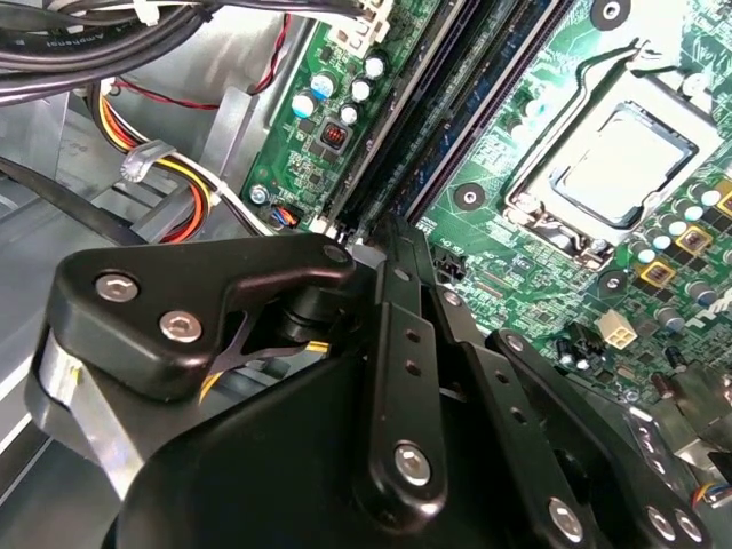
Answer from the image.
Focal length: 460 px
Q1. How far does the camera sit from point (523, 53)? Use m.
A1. Approx. 0.147 m

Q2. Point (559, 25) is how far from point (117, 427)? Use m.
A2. Approx. 0.162 m

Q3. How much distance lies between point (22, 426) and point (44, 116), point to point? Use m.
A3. Approx. 0.091 m

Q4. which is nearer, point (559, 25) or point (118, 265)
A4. Point (118, 265)

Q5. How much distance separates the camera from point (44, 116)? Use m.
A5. Approx. 0.131 m

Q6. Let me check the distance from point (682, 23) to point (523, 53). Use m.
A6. Approx. 0.049 m

